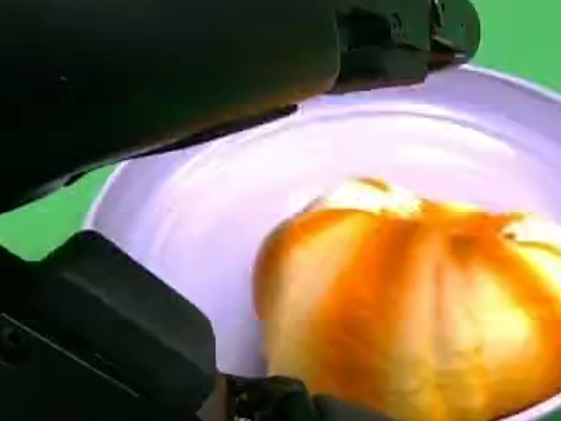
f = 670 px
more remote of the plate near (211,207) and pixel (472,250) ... The plate near (211,207).
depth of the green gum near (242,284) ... Not in frame.
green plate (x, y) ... No green plate in view.
